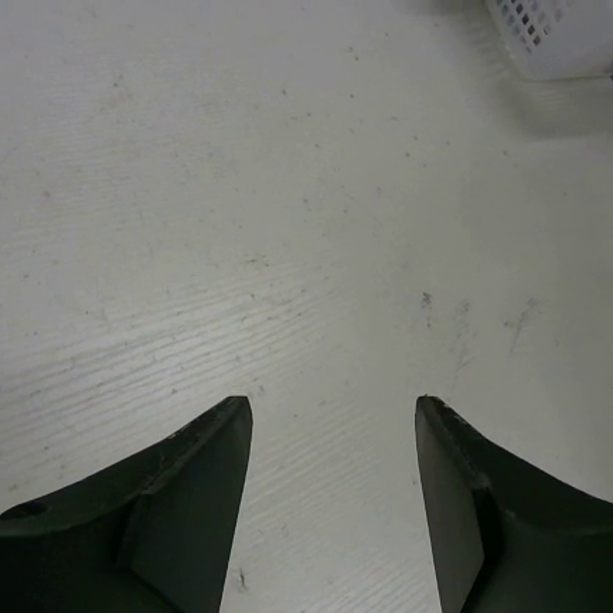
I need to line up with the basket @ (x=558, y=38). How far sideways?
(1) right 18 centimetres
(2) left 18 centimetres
(1) right 18 centimetres

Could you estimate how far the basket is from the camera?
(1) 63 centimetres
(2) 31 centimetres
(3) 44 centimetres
(3) 44 centimetres

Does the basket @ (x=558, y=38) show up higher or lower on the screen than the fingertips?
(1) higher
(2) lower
(1) higher

